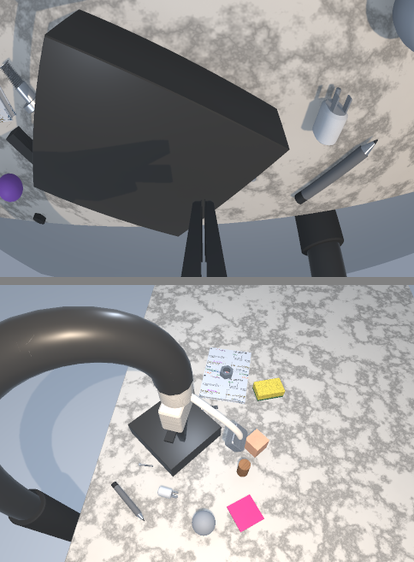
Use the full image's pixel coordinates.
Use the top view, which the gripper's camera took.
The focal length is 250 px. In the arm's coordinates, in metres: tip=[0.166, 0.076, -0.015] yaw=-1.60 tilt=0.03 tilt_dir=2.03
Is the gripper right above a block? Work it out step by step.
Block: pixel (21, 143)
Going straight down, the gripper lands at: (204, 134)
Error right in the image ≈ -0.208 m
Error up in the image ≈ -0.051 m
Image right, in the arm's axes = (cos(yaw), sin(yaw)) = (cos(-1.60), sin(-1.60)) = (-0.029, -1.000)
Image up, in the arm's axes = (-sin(yaw), cos(yaw)) = (1.000, -0.029)
Move = error right × image right + error up × image up = -0.208 × (-0.029, -1.000) + (-0.051) × (1.000, -0.029) = (-0.045, 0.209) m
Goal = tip + move = (0.166, 0.076) + (-0.045, 0.209) = (0.121, 0.285) m
Distance to move = √((-0.045)² + 0.209²) = 0.214 m
Lined up (within 0.02 m)? 0.214 ≥ 0.02, so no
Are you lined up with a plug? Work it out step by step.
Plug: pixel (331, 119)
Going straight down, the gripper lands at: (204, 134)
Error right in the image ≈ 0.106 m
Error up in the image ≈ -0.006 m (measured parallel to the ground, though from here the point appears above the landing spot)
Image right, in the arm's axes = (cos(yaw), sin(yaw)) = (cos(-1.60), sin(-1.60)) = (-0.029, -1.000)
Image up, in the arm's axes = (-sin(yaw), cos(yaw)) = (1.000, -0.029)
Move = error right × image right + error up × image up = 0.106 × (-0.029, -1.000) + (-0.006) × (1.000, -0.029) = (-0.009, -0.106) m
Goal = tip + move = (0.166, 0.076) + (-0.009, -0.106) = (0.157, -0.030) m
Distance to move = √((-0.009)² + (-0.106)²) = 0.106 m
Lined up (within 0.02 m)? 0.106 ≥ 0.02, so no
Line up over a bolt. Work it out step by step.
Bolt: pixel (20, 87)
Going straight down, the gripper lands at: (204, 134)
Error right in the image ≈ -0.165 m
Error up in the image ≈ 0.023 m
Image right, in the arm's axes = (cos(yaw), sin(yaw)) = (cos(-1.60), sin(-1.60)) = (-0.029, -1.000)
Image up, in the arm's axes = (-sin(yaw), cos(yaw)) = (1.000, -0.029)
Move = error right × image right + error up × image up = -0.165 × (-0.029, -1.000) + 0.023 × (1.000, -0.029) = (0.028, 0.164) m
Goal = tip + move = (0.166, 0.076) + (0.028, 0.164) = (0.194, 0.240) m
Distance to move = √(0.028² + 0.164²) = 0.166 m
Already lined up (within 0.02 m)? 0.166 ≥ 0.02, so no
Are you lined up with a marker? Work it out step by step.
Marker: pixel (335, 173)
Going straight down, the gripper lands at: (204, 134)
Error right in the image ≈ 0.154 m
Error up in the image ≈ -0.099 m
Image right, in the arm's axes = (cos(yaw), sin(yaw)) = (cos(-1.60), sin(-1.60)) = (-0.029, -1.000)
Image up, in the arm's axes = (-sin(yaw), cos(yaw)) = (1.000, -0.029)
Move = error right × image right + error up × image up = 0.154 × (-0.029, -1.000) + (-0.099) × (1.000, -0.029) = (-0.103, -0.151) m
Goal = tip + move = (0.166, 0.076) + (-0.103, -0.151) = (0.063, -0.075) m
Distance to move = √((-0.103)² + (-0.151)²) = 0.183 m
Lined up (within 0.02 m)? 0.183 ≥ 0.02, so no
